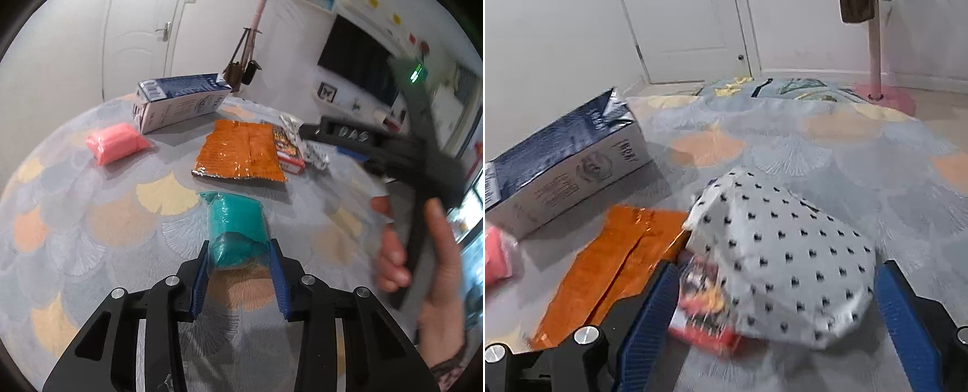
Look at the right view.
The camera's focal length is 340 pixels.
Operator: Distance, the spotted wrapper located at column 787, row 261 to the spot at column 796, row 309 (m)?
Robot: 0.021
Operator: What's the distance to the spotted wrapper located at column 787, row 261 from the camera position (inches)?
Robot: 5.7
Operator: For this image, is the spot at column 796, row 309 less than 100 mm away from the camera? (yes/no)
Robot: No
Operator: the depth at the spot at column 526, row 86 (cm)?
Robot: 157.0
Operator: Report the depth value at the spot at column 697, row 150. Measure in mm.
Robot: 259
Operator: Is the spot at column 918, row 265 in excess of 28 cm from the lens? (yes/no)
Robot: No
